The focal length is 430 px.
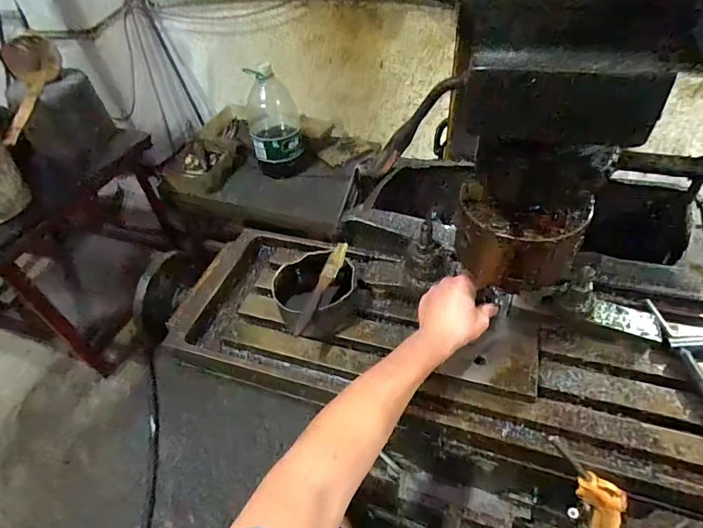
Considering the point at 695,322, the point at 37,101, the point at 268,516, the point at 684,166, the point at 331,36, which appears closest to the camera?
the point at 268,516

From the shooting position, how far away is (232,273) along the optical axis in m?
0.678

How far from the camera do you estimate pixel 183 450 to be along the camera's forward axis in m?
1.340

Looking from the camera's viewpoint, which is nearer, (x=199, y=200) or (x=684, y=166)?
(x=684, y=166)

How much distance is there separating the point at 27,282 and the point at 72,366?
364mm

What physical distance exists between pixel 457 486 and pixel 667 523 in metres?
0.883

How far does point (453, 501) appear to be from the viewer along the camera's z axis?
0.584 m

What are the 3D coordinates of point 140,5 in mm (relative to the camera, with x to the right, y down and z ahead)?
(-838, -1028, 1718)

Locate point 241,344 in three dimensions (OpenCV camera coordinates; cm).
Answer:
(-14.7, 10.8, 57.7)

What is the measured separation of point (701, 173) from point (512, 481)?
0.432 metres

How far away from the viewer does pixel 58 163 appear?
4.433 ft

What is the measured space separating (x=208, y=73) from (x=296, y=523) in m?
2.033

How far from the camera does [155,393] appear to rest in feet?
4.788

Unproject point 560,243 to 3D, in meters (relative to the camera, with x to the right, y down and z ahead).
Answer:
(0.191, -0.019, 0.395)

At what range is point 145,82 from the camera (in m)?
1.874

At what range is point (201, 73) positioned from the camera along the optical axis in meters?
1.926

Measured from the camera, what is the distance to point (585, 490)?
450mm

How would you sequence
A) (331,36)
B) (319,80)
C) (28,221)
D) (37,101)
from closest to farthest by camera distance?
(37,101), (28,221), (331,36), (319,80)

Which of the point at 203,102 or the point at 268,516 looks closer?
the point at 268,516

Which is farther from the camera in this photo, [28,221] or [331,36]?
[331,36]

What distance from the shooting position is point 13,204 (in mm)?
1213

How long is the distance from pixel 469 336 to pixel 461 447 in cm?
14.4

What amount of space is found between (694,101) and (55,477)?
93.61 inches
